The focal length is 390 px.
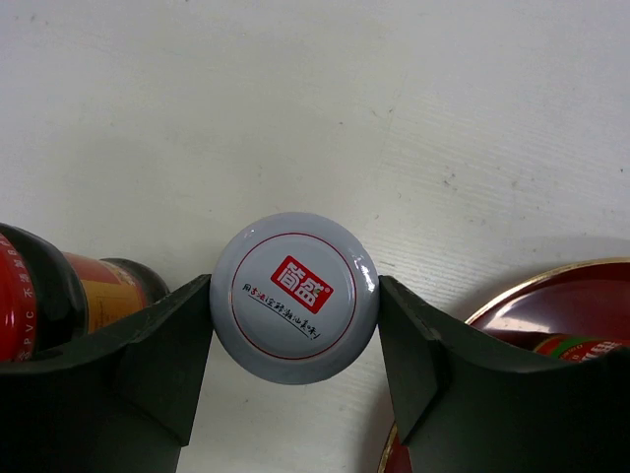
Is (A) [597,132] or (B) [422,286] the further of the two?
(A) [597,132]

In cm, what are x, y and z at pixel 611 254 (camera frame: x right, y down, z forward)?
(19.2, 0.8, 23.9)

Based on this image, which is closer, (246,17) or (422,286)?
(422,286)

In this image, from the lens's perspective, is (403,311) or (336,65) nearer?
(403,311)

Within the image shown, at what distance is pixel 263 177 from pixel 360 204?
63 millimetres

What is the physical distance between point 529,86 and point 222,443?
0.298 m

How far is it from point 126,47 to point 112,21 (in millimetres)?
23

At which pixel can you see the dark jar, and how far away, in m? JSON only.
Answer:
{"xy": [49, 297], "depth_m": 0.110}

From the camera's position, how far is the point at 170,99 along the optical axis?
248mm

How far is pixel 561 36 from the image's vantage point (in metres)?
0.264

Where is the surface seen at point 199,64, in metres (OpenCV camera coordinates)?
(-0.072, -0.118, 0.253)

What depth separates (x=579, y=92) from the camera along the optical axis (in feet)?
0.845

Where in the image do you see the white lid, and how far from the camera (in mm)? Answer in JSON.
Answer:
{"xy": [293, 299], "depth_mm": 130}

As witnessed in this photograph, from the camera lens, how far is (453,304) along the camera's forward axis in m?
0.231

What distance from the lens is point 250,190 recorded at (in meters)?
0.239

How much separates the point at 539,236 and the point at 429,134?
9.5cm

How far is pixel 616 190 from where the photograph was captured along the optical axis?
0.246m

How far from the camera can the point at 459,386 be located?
2.58 inches

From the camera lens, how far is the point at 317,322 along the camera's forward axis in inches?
5.06
